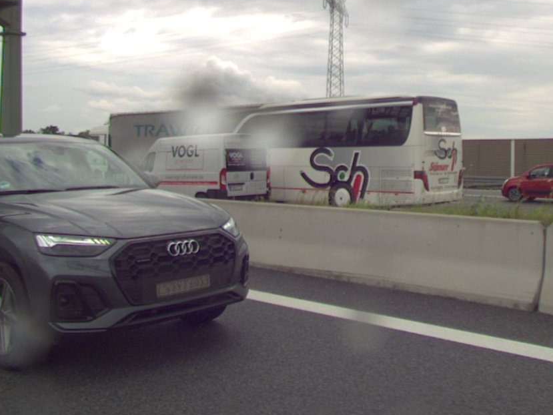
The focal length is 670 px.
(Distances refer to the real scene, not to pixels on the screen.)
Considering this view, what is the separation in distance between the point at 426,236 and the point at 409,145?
40.6 ft

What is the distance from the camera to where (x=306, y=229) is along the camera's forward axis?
824 centimetres

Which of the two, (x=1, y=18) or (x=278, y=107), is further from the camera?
(x=278, y=107)

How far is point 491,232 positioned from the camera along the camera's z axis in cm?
649

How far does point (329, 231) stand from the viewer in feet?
26.1

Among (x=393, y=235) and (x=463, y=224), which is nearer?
(x=463, y=224)

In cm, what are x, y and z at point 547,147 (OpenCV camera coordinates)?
(1675, -359, 3995)

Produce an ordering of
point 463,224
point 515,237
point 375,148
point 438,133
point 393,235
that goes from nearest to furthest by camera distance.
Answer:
point 515,237
point 463,224
point 393,235
point 438,133
point 375,148

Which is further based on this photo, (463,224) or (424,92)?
(424,92)

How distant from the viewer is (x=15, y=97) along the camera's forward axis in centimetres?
1885

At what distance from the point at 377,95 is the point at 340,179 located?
2777mm

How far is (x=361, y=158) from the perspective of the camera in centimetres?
2006

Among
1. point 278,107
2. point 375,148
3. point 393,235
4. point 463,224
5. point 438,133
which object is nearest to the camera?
point 463,224

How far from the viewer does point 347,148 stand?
66.8 ft

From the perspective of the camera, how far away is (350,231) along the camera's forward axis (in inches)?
305

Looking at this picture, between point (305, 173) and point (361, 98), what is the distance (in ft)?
10.3

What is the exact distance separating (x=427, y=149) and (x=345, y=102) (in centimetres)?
347

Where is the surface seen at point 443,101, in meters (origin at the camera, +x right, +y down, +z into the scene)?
(4.66, -2.86, 18.15)

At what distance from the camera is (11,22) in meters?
18.7

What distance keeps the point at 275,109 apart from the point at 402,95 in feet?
17.0

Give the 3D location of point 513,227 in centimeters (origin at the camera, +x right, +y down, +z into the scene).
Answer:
(230, 19, 636)

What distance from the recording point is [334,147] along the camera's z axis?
21.0 meters

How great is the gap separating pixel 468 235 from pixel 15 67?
51.7 feet
